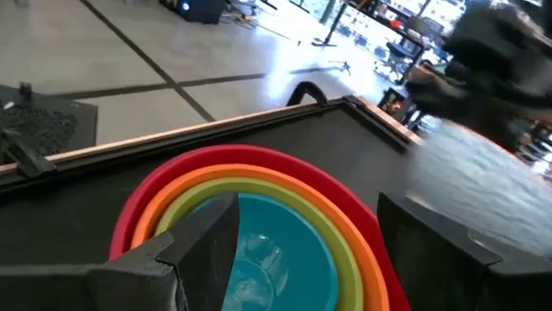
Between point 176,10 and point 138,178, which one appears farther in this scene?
point 176,10

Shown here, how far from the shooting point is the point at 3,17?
6.728 feet

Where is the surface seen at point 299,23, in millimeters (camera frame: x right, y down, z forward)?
(405, -2292, 5194)

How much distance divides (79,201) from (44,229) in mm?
44

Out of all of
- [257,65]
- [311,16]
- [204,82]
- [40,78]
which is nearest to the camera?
[40,78]

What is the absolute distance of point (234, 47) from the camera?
11.056 feet

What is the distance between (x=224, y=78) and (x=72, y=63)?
113.1cm

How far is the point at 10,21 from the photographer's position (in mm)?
2048

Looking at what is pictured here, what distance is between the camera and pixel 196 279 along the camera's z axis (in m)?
0.07

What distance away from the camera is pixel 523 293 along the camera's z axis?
0.05 meters

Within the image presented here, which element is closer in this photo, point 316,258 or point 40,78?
point 316,258

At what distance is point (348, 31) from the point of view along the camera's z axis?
183.75 inches

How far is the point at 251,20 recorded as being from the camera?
14.394 feet

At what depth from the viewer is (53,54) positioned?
195.3 centimetres

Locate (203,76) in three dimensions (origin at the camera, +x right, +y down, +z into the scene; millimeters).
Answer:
(-612, -668, 2551)

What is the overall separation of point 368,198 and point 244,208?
33.3 cm

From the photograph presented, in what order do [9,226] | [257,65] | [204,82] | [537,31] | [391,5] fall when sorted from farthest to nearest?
[391,5] → [257,65] → [204,82] → [9,226] → [537,31]

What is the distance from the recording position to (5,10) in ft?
6.96

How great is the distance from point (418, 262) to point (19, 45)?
8.374 ft

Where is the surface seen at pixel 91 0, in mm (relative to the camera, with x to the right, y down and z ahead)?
(-1740, -1461, 2826)

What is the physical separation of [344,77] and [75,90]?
10.760ft

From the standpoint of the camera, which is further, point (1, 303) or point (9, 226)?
point (9, 226)

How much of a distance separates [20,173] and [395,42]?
4763mm
